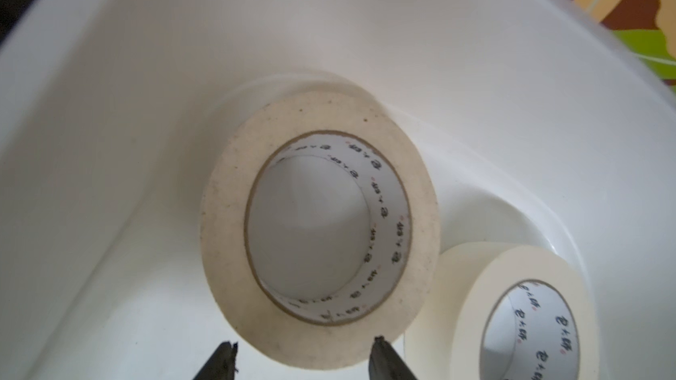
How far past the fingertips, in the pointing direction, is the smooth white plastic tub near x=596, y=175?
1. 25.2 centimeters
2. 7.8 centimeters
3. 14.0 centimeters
2
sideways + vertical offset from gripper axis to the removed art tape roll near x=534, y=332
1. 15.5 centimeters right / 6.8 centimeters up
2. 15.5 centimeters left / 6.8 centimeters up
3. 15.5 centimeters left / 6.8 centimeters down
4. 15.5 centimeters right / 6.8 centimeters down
4
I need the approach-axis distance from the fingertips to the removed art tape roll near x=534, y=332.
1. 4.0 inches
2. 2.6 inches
2
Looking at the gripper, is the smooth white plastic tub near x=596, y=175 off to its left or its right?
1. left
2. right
2
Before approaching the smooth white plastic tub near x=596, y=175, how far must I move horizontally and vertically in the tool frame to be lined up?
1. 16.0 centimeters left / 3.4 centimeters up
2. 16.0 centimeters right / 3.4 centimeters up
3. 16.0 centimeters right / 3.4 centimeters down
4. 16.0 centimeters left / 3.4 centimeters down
2
